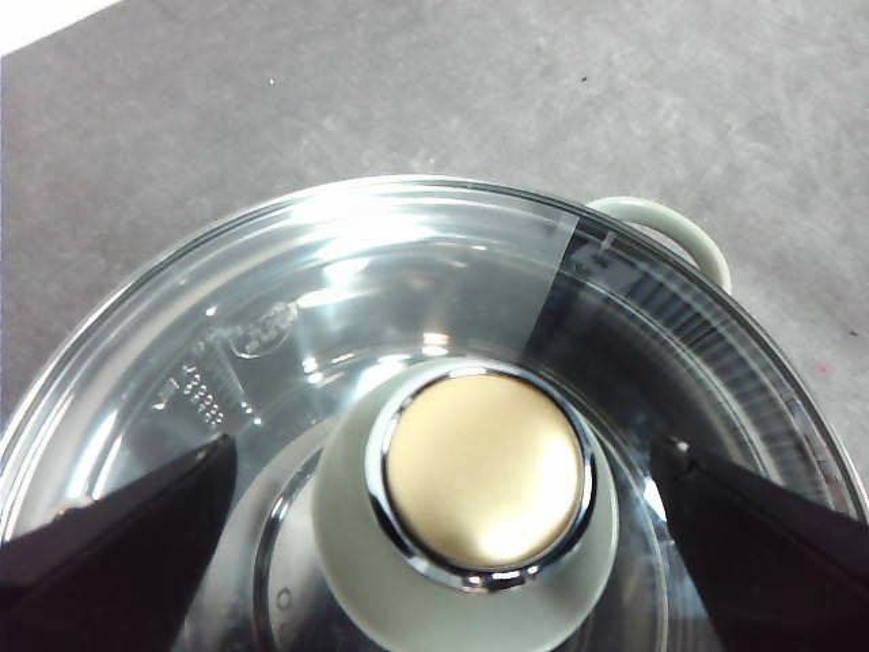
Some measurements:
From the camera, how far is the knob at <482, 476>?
roughly 12.2 centimeters

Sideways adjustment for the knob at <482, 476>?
right by 0.8 centimeters

